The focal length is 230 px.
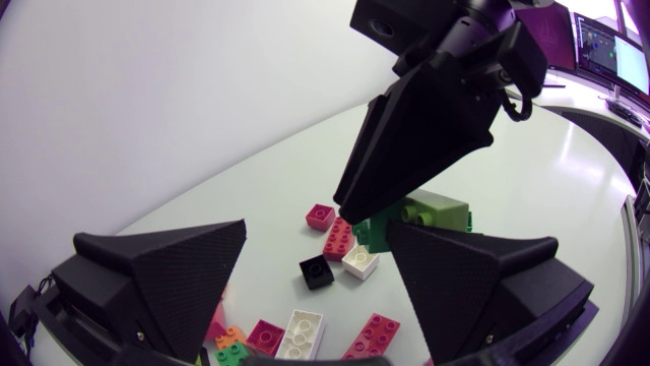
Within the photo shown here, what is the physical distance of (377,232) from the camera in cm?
11.4

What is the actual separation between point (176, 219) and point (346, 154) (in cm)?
40.5

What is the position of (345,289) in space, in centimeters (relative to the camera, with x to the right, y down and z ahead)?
(3.6, 14.1, 23.5)

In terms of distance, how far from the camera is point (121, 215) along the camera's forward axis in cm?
43.0

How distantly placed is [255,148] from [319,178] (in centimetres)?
27.0

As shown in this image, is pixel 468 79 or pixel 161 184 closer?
pixel 468 79

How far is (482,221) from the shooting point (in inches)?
10.05

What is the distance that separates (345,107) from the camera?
803 millimetres

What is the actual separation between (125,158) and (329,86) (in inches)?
25.41

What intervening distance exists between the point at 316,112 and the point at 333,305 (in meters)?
0.609

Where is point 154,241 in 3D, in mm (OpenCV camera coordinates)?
(-48, 22, 54)

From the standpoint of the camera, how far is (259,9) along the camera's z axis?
20.36 inches

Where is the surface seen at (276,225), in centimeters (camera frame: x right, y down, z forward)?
(-6.0, 9.4, 35.7)

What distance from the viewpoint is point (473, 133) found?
0.084 m

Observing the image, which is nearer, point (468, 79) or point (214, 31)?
point (468, 79)

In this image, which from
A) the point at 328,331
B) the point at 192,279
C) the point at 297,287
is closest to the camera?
the point at 192,279

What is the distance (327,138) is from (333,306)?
442 mm

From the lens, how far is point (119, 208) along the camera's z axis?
1.394 feet

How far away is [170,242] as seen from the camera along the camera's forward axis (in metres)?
0.055

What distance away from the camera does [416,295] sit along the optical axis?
0.076 meters

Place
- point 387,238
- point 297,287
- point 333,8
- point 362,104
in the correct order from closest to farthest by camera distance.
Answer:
point 387,238 < point 297,287 < point 333,8 < point 362,104

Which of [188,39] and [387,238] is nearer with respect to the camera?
[387,238]

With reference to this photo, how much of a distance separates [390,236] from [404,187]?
2.6 centimetres
